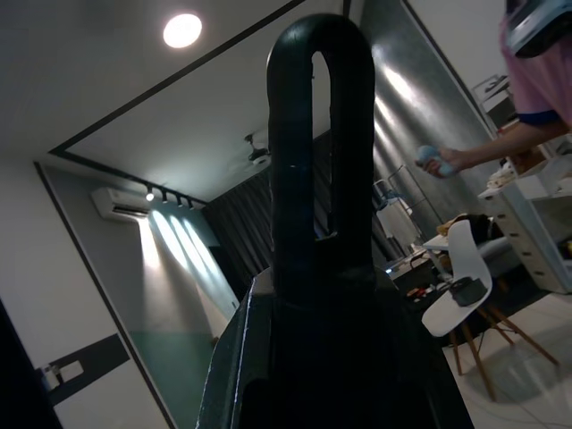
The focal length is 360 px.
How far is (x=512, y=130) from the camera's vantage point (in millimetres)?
994

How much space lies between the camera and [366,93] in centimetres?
7.1

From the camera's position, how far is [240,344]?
6.8 cm

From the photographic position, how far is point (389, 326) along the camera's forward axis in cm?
7.2

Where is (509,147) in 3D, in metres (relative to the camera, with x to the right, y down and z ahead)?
(0.610, -0.170, 0.980)

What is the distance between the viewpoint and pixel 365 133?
7.2cm

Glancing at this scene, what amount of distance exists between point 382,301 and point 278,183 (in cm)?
3.2

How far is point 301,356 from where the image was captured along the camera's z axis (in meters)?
0.073

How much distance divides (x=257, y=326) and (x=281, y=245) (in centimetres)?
1.6

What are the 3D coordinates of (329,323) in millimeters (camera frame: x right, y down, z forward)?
(9, 23, 73)

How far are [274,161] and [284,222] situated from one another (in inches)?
0.46

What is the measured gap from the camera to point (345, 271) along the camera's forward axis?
0.242ft

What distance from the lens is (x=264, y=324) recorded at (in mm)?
71

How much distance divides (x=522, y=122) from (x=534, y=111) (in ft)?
0.169

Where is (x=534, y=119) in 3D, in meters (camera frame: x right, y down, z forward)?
(0.632, -0.228, 0.913)

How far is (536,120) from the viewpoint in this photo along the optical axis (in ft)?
2.988

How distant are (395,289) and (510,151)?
1103 mm
